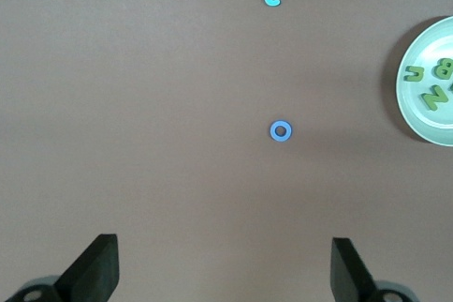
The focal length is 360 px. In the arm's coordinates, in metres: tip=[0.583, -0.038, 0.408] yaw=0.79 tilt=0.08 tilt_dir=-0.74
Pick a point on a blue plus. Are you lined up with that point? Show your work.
Blue plus: at (270, 1)
Spot straight below the gripper: (240, 112)
Offset right in the image ≈ 0.049 m
Offset up in the image ≈ 0.165 m
Image right, in the arm's axes = (cos(yaw), sin(yaw)) = (cos(0.79), sin(0.79)) = (0.704, 0.710)
Image up, in the arm's axes = (-sin(yaw), cos(yaw)) = (-0.710, 0.704)
Move = offset right * image right + offset up * image up = 0.049 * (0.704, 0.710) + 0.165 * (-0.710, 0.704) = (-0.083, 0.151) m
Goal = tip + move = (0.583, -0.038) + (-0.083, 0.151) = (0.500, 0.113) m
Length of the move = sqrt((-0.083)^2 + 0.151^2) = 0.172 m
Lined up (within 0.02 m)? 0.172 >= 0.02, so no
